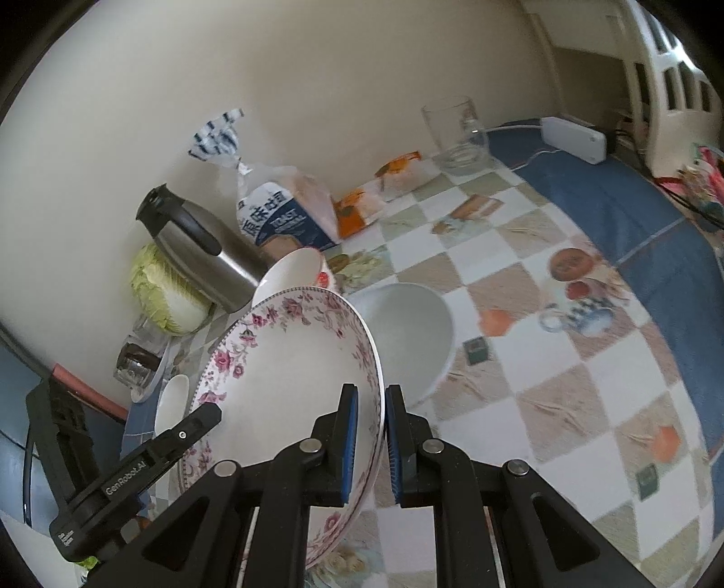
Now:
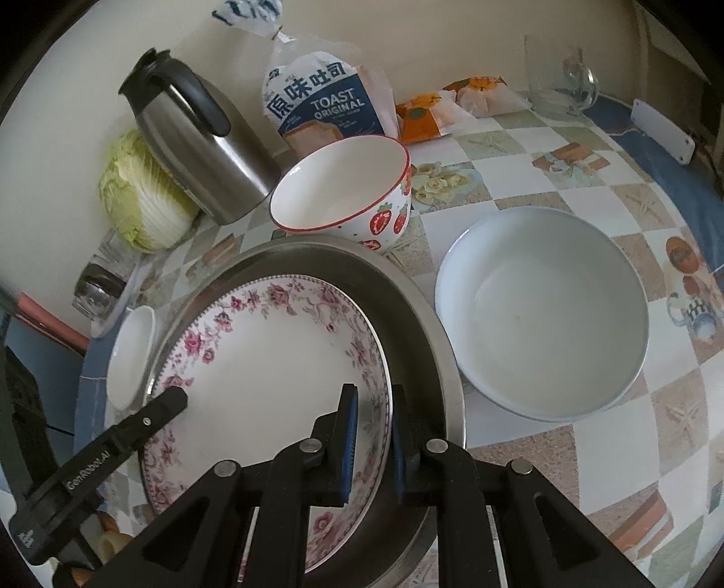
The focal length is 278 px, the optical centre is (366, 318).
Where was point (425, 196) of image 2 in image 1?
[352, 281]
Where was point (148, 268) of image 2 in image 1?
[177, 347]
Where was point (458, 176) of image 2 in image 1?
[374, 259]
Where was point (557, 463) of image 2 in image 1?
hidden
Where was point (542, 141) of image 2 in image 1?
[444, 205]
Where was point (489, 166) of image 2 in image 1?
[397, 244]
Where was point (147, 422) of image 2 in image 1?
[183, 435]
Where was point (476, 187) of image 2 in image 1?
[385, 265]
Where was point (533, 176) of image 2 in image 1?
[428, 243]
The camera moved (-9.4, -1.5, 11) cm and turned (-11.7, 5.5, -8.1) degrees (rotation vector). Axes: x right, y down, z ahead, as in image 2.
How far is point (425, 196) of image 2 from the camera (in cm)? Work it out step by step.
Same point in image 1: (352, 281)
Lens distortion: too large to triangulate
Depth by eye ≈ 23.2 cm
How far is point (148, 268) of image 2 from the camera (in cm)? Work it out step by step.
Same point in image 1: (177, 347)
Lens distortion: too large to triangulate
Depth by eye ≈ 40.2 cm
